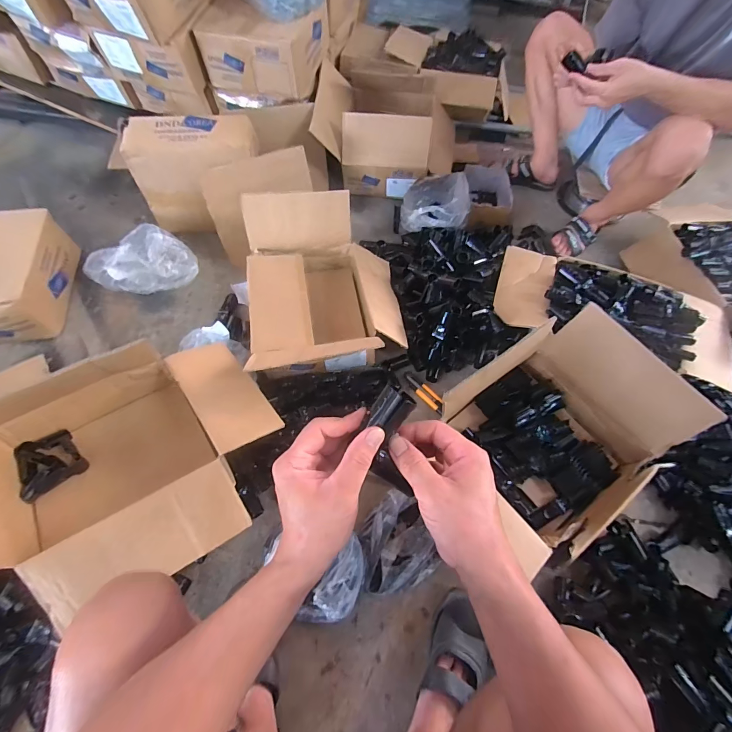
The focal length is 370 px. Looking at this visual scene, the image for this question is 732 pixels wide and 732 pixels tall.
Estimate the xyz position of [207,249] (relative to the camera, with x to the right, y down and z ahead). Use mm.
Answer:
(-480, -353, 1114)

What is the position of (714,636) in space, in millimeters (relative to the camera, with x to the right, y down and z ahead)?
(585, 454, 620)

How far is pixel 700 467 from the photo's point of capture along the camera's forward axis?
2.622 ft

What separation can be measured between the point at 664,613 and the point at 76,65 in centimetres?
205.3

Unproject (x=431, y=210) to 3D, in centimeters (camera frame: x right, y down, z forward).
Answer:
(19.5, -46.6, 110.7)

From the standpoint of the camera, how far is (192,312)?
100.8cm

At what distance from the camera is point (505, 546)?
0.295 metres

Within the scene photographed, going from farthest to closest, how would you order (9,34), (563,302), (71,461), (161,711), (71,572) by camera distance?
(9,34)
(563,302)
(71,461)
(71,572)
(161,711)

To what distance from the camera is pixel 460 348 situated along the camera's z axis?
3.028 feet

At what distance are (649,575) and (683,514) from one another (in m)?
0.167

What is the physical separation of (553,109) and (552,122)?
3.7 centimetres

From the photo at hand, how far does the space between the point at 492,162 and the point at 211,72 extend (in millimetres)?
1038

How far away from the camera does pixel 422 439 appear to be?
0.354 meters

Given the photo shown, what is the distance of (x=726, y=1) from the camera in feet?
2.840

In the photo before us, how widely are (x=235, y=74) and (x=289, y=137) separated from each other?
0.209 meters

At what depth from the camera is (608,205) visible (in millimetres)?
1100

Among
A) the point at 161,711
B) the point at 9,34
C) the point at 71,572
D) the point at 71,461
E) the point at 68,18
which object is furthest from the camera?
the point at 9,34

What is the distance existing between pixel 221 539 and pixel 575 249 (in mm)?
1268

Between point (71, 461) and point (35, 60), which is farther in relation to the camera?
point (35, 60)

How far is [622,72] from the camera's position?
0.812 meters

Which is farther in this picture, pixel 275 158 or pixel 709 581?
pixel 275 158

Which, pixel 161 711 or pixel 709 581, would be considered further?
pixel 709 581

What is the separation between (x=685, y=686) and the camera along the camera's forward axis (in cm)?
55.8
